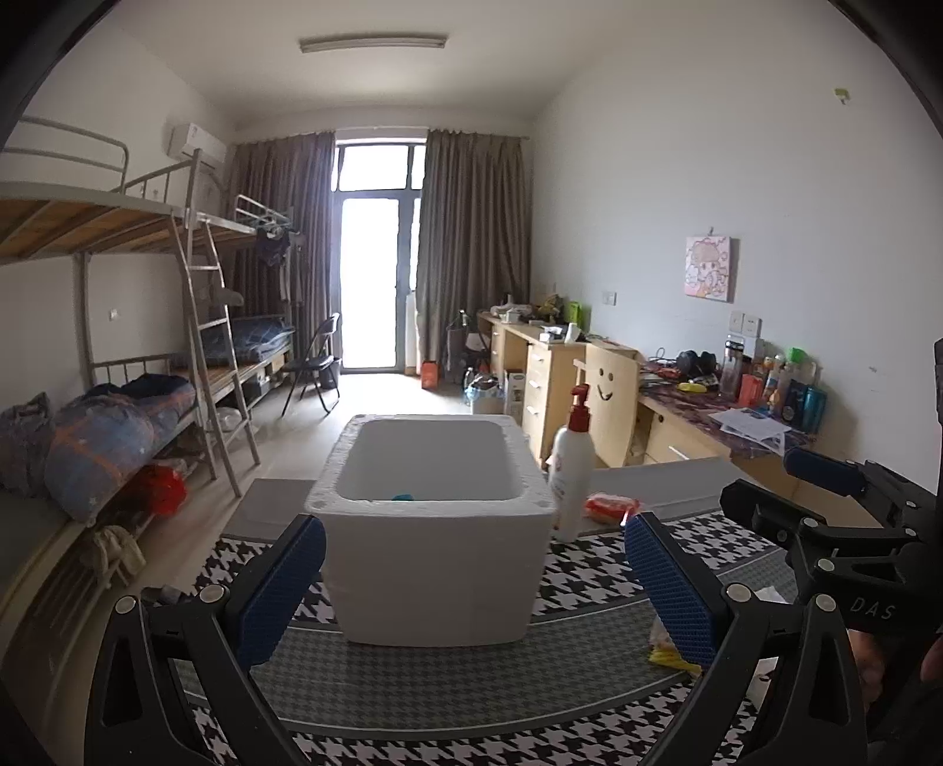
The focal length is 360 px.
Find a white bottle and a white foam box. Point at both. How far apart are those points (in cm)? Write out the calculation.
White bottle: pixel (571, 461), depth ≈ 40.3 cm
White foam box: pixel (443, 567), depth ≈ 24.0 cm
Gap in the image plane ≈ 14.3 cm
Depth gap = 40.3 − 24.0 = 16.3 cm
Straight-line distance = √(gap in the image plane² + depth gap²) = √(14.3² + 16.3²) = 21.7 cm
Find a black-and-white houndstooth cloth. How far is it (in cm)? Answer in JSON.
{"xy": [587, 573], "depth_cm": 37.9}
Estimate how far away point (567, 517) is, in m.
0.419
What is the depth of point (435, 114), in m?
2.927
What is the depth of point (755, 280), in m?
1.073
